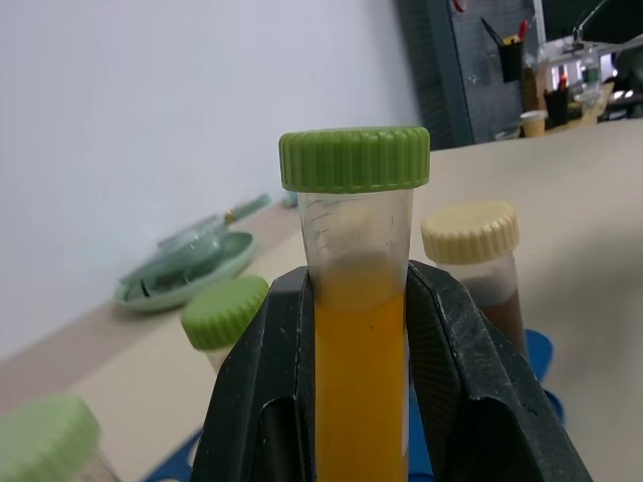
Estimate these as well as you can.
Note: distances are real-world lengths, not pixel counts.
What is the distance between the point at (489, 211) and the point at (96, 439), measured point to point?
Answer:
14.4 cm
Not the pixel distance, the real one: how far is the point at (335, 289) from the point at (185, 321)?
Answer:
7.4 cm
The point at (489, 211) or the point at (396, 238), farther from camera?
Answer:
the point at (489, 211)
Under 20 cm from the camera, the point at (335, 289)? Write 1 for yes and 0 for no.
Answer:
1
Find the depth of the point at (185, 321).
Answer:
14.0 cm
nearer the camera? the point at (185, 237) or the point at (320, 303)
Answer:
the point at (320, 303)
How far back from the lens is the point at (96, 439)?
Answer:
10.9 cm
What is the true 3D distance from the point at (396, 238) to the point at (185, 237)?
Answer:
49.6 cm
